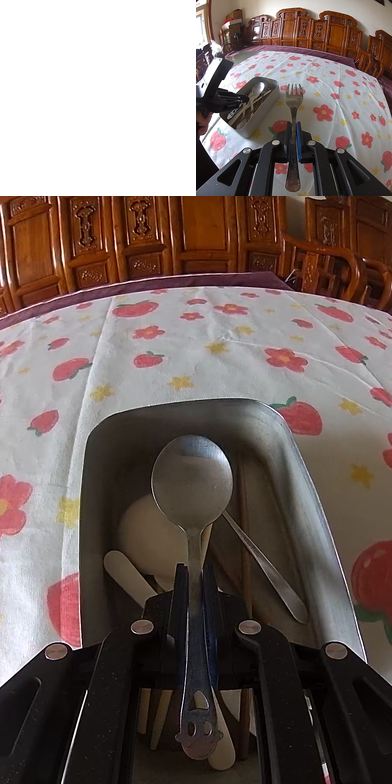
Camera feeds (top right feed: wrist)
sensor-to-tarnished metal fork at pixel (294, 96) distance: 5in
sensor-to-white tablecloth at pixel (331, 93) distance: 14in
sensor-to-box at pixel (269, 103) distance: 11in
